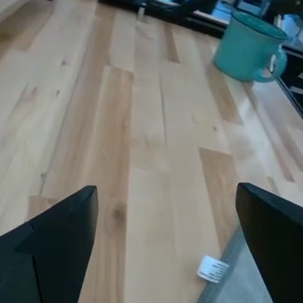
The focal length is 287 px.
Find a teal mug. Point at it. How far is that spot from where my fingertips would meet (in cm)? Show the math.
Where the fingertips would meet: pixel (166, 197), depth: about 11.0 cm
Teal mug: pixel (249, 48), depth: about 51.2 cm
Ahead = object depth - fingertip depth = 51.2 - 11.0 = 40.2 cm
Right of the fingertips: about 18.7 cm
Down from the fingertips: about -19.5 cm
Total distance = sqrt(ahead^2 + right^2 + down^2) = sqrt(40.2^2 + 18.7^2 + (-19.5)^2) = 48.4 cm
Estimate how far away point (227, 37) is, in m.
0.54
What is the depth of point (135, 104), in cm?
38.8
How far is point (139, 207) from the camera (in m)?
0.27
